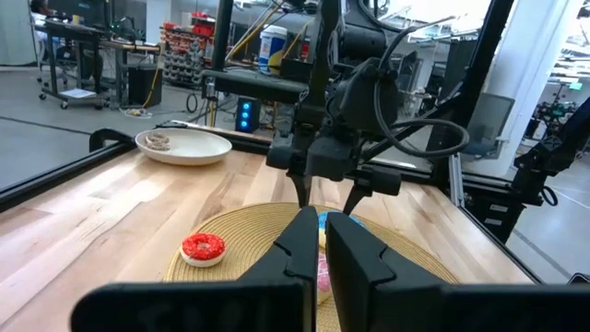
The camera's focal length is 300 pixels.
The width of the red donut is 0.046 meters.
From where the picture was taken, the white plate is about 0.690 meters away.
